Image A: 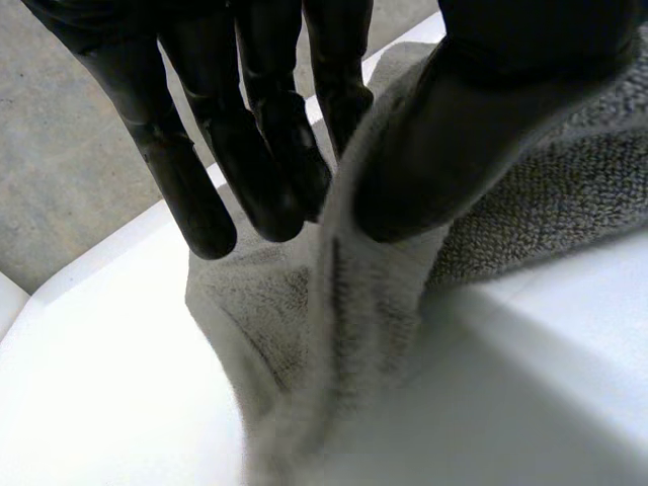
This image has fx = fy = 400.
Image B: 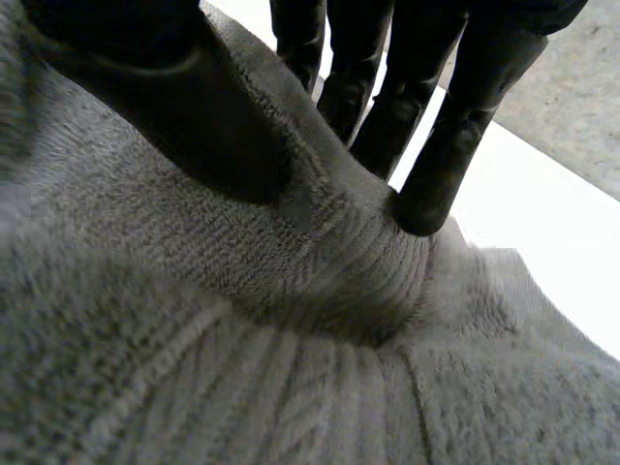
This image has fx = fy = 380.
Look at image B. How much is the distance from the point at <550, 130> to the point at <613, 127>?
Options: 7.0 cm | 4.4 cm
7.0 cm
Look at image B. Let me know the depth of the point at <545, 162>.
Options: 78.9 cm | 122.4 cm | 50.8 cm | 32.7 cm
50.8 cm
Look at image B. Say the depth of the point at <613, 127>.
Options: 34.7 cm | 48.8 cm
48.8 cm
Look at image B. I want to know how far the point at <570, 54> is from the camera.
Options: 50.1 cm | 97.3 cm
50.1 cm
